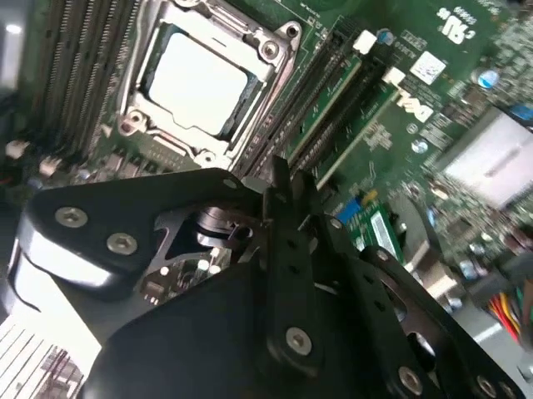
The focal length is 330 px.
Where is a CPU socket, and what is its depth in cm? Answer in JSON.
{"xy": [215, 70], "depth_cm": 16.7}
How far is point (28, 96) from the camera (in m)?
0.190
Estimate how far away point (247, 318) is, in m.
0.073
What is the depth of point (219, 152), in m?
0.192
